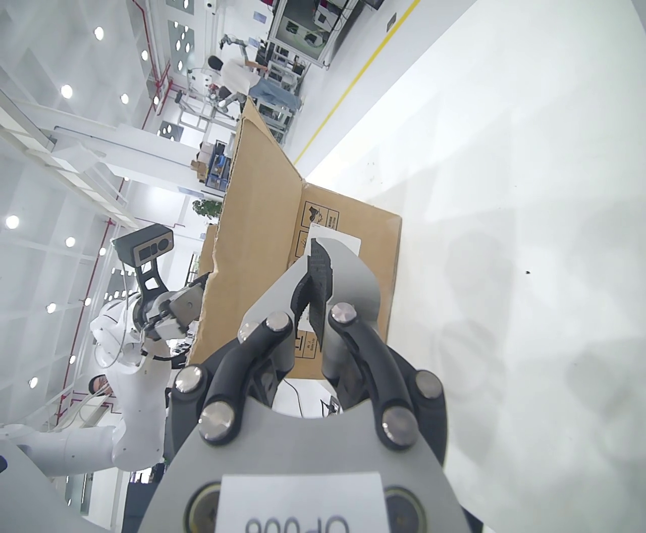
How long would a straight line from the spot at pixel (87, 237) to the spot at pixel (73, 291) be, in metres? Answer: 1.6 m
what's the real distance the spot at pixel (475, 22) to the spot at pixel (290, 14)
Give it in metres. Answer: 3.8 m
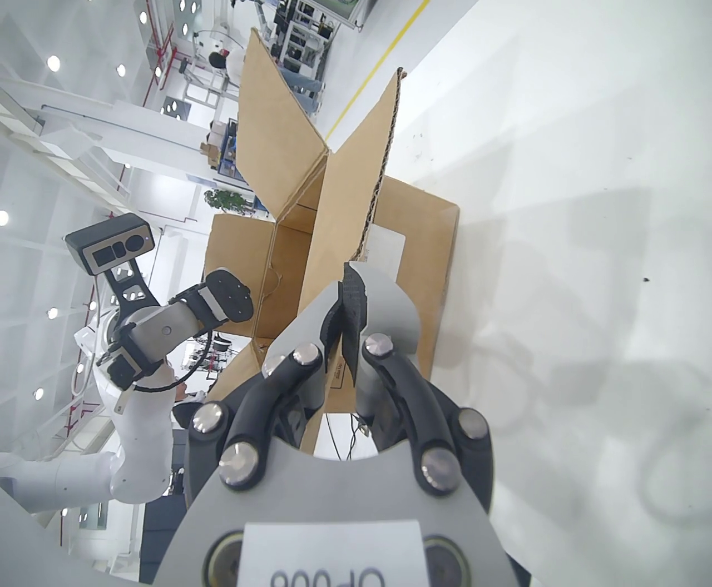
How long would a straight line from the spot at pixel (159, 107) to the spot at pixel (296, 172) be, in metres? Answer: 8.7 m
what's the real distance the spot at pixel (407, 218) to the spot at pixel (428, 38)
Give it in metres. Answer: 2.0 m
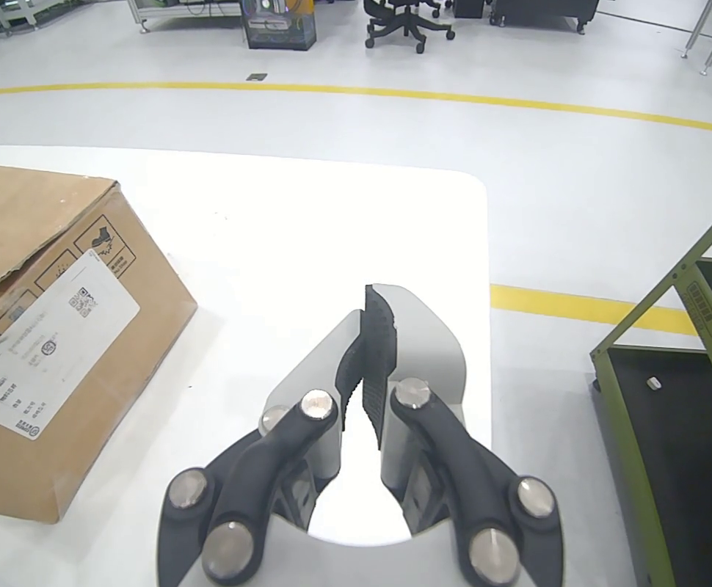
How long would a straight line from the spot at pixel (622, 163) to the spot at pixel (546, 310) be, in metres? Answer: 1.1 m
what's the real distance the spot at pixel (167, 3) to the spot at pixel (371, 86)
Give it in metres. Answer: 2.2 m
